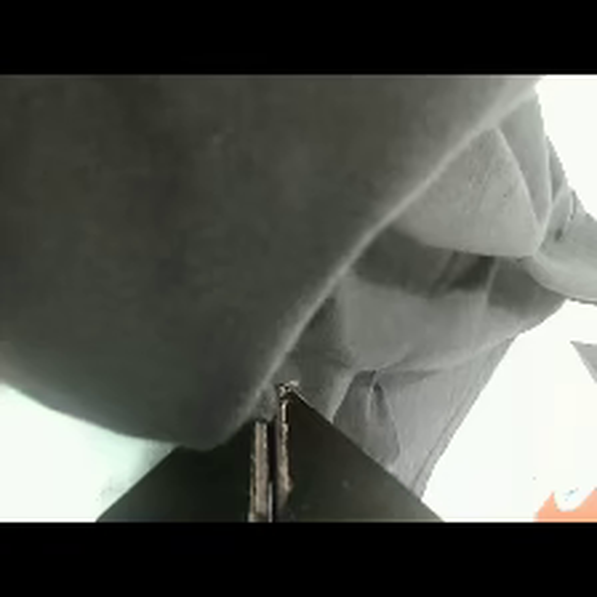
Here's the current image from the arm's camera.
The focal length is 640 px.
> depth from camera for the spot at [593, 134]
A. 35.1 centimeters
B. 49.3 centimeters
B
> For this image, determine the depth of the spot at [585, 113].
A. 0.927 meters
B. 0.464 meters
B
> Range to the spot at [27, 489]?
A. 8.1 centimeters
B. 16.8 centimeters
B
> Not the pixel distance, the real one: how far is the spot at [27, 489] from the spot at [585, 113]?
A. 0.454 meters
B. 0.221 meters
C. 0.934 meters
A
